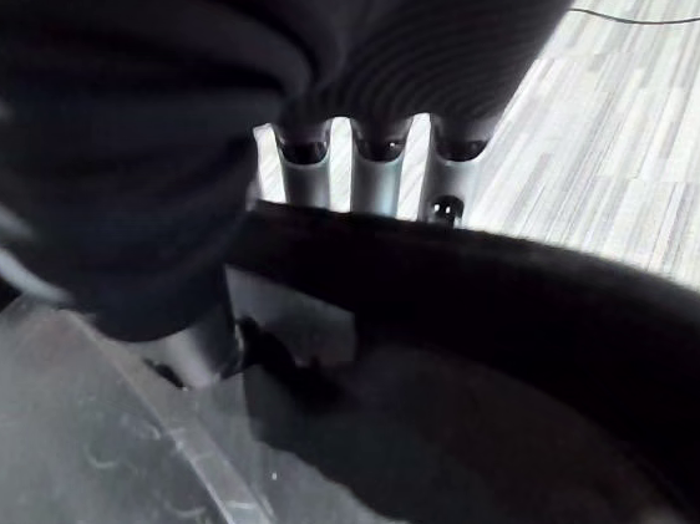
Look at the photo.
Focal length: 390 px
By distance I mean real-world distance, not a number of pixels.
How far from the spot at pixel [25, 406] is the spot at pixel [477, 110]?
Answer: roughly 6.8 inches
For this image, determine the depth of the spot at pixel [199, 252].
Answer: roughly 2.7 inches
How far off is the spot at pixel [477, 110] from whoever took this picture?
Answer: roughly 3.7 inches
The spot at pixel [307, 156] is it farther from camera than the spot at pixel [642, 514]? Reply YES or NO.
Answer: YES
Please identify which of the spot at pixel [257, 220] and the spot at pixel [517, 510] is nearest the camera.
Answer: the spot at pixel [517, 510]
